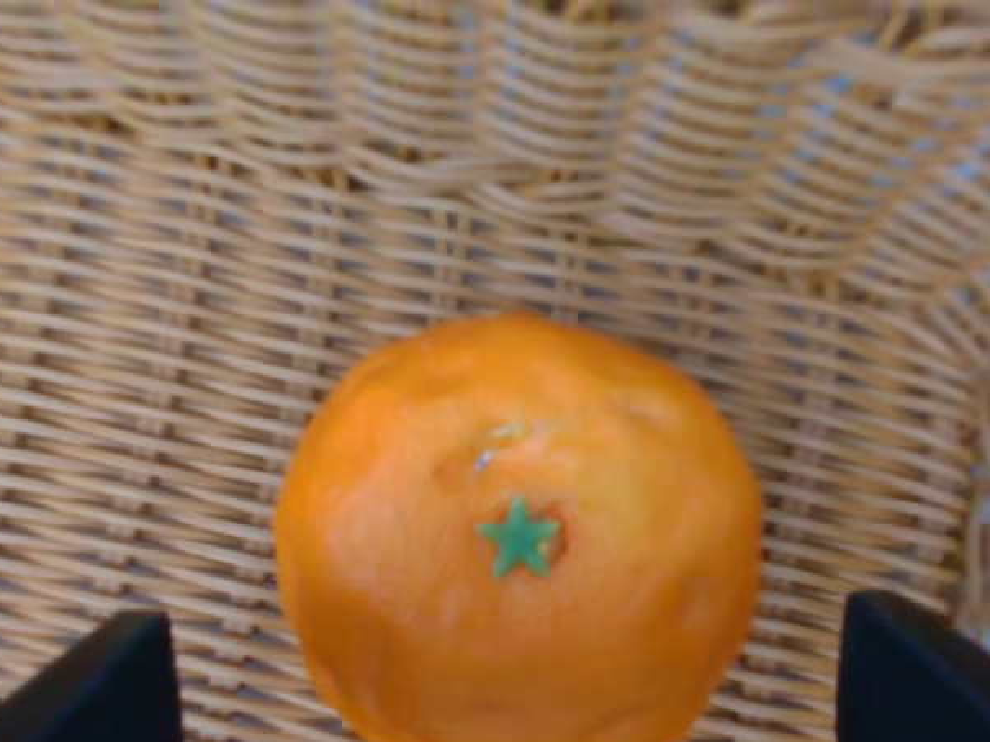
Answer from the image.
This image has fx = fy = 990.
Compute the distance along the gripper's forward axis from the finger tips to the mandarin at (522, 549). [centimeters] approximately 1.5cm
